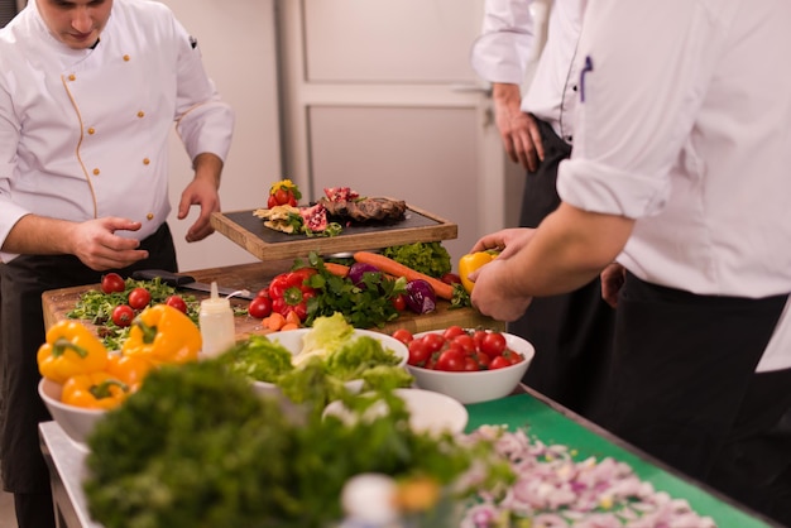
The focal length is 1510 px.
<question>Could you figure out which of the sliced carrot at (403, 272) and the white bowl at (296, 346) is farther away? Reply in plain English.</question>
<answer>Checking the sliced carrot at (403, 272) against the white bowl at (296, 346), the farther from the camera turns out to be the sliced carrot.</answer>
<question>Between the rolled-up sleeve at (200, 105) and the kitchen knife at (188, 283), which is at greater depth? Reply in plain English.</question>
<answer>Between the rolled-up sleeve at (200, 105) and the kitchen knife at (188, 283), the object deeper in the scene is the rolled-up sleeve.</answer>
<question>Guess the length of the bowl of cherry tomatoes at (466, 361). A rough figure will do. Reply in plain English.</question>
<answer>The object referred to as the bowl of cherry tomatoes at (466, 361) is roughly 0.2 m long.</answer>
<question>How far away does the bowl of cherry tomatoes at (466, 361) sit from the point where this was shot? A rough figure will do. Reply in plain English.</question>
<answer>The bowl of cherry tomatoes at (466, 361) appears at a camera distance of 2.4 m.</answer>
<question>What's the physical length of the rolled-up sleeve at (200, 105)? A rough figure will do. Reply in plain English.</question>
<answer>The longest visible dimension of the rolled-up sleeve at (200, 105) is 0.3 m.</answer>
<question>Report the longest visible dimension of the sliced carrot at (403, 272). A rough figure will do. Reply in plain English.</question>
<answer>Taking its longest dimension, the sliced carrot at (403, 272) measures about 0.2 m.</answer>
